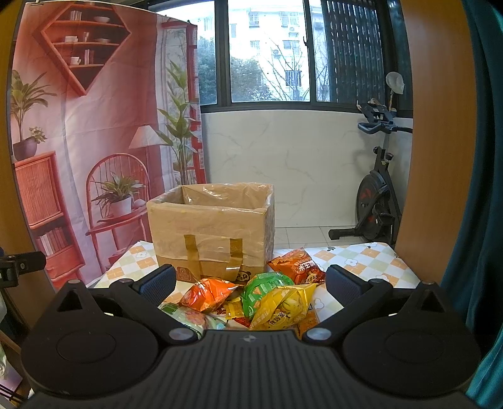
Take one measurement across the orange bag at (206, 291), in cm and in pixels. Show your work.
Real span ≈ 6.8 cm
Opposite edges: (196, 282), (221, 305)
Apparent span = √((221 - 196)² + (305 - 282)²) = 34 px
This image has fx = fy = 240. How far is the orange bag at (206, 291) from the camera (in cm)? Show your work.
Depth = focal length · real span / apparent span = 240 · 6.8 / 34 = 48.0 cm
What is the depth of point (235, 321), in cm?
44.9
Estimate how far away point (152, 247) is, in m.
0.757
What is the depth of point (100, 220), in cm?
101.0
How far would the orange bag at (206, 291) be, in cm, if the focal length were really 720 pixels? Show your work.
Depth = focal length · real span / apparent span = 720 · 6.8 / 34 = 144.0 cm
